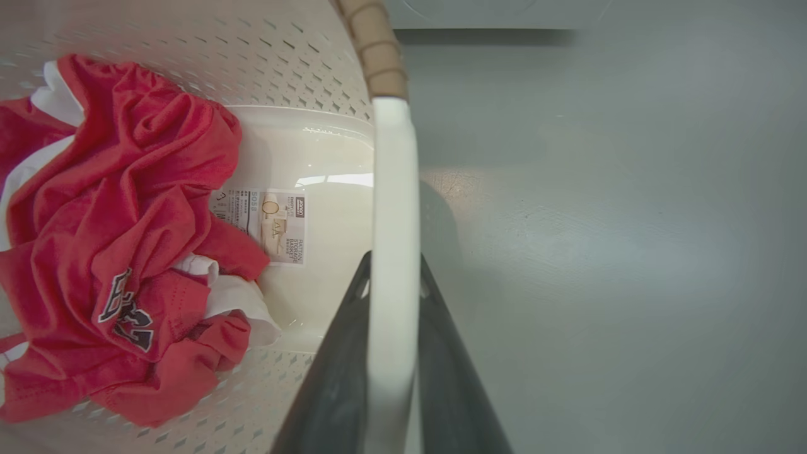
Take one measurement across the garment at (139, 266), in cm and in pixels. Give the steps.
True size ≈ 20.8 cm
Opposite edges: (139, 66), (139, 424)
Size in the image = 424 - 66 = 358 px
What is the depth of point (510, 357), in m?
0.215
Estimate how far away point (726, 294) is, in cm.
18.3
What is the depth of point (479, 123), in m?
0.203
